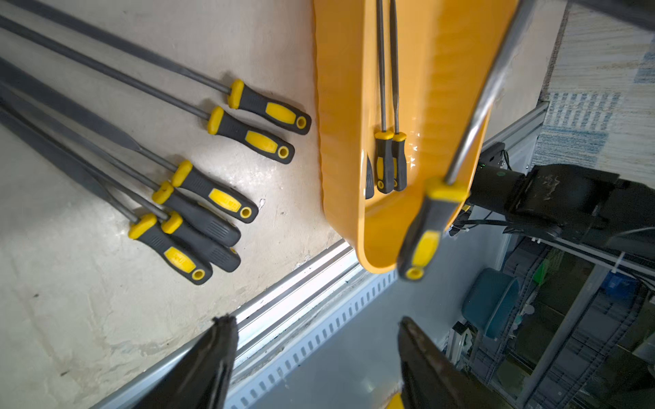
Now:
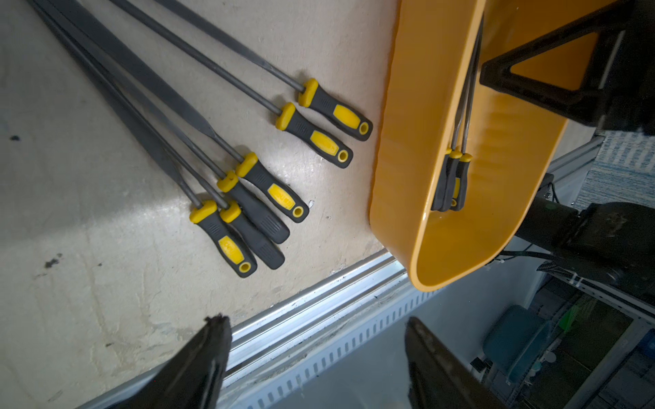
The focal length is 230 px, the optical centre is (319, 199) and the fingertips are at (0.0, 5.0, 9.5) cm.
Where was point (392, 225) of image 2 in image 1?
[340, 215]
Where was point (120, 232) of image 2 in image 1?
[53, 259]
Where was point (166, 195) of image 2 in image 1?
[99, 215]
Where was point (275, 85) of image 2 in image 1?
[200, 89]
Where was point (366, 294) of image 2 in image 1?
[337, 280]
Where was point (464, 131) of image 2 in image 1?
[395, 111]
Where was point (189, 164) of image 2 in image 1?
[116, 180]
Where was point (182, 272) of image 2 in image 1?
[133, 289]
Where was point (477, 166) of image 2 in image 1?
[424, 144]
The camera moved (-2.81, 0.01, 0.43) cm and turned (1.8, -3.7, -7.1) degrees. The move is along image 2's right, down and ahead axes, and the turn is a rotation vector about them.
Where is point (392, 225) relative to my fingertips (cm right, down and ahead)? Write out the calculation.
Same point in image 1: (340, 215)
Lens distortion: small
Corrected for the turn = (340, 215) rotated by (-1.8, 3.7, 7.1) degrees = (353, 226)
Disparity in x = 353 − 392 = -39 px
Pixels from centre = 353 − 319 = 34 px
Depth = (focal length × move right − pixels from centre × move ahead) / disparity = (230 × (-2.81) − 34 × 0.43) / (-39) = (-646.3 − 14.62) / (-39) = -660.92 / (-39) = 16.9 cm
Right of the camera = (x − centre x) × depth / focal length = (392 − 319) × 16.9 / 230 = 5.4 cm
Down from the camera = (y − centre y) × depth / focal length = (225 − 199) × 16.9 / 230 = 1.9 cm
Offset = (right, down, depth) − fingertips = (5.4, 1.9, 16.9) − (0.0, 5.0, 9.5) = (5.4, -3.1, 7.4) cm
Between the fingers? no
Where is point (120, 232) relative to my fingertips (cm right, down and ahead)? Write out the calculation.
Same point in image 1: (53, 259)
Lens distortion: small
Corrected for the turn = (53, 259) rotated by (-1.8, 3.7, 7.1) degrees = (79, 232)
Disparity in x = 79 − 120 = -41 px
Pixels from centre = 79 − 319 = -240 px
Depth = (focal length × move right − pixels from centre × move ahead) / disparity = (230 × (-2.81) − (-240) × 0.43) / (-41) = (-646.3 − (-103.2)) / (-41) = -543.1 / (-41) = 13.2 cm
Right of the camera = (x − centre x) × depth / focal length = (120 − 319) × 13.2 / 230 = -11.4 cm
Down from the camera = (y − centre y) × depth / focal length = (232 − 199) × 13.2 / 230 = 1.9 cm
Offset = (right, down, depth) − fingertips = (-11.4, 1.9, 13.2) − (0.0, 5.0, 9.5) = (-11.4, -3.1, 3.7) cm
Between the fingers? no
